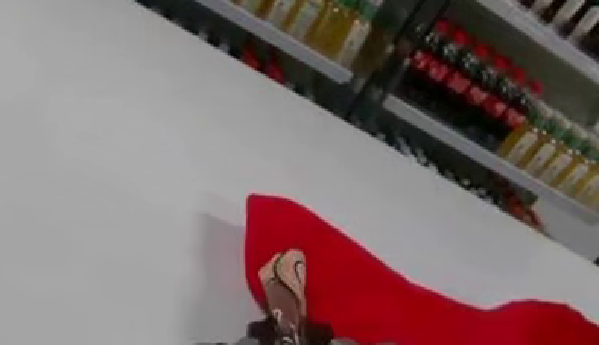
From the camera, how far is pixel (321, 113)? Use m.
I'd estimate 0.607 m.
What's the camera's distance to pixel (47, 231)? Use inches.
Somewhere near 8.2 in.
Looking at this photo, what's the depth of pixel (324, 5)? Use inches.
53.6 in.
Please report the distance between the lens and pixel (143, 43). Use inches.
Around 18.4 in.
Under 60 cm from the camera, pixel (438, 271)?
Yes
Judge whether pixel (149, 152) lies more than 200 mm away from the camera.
Yes
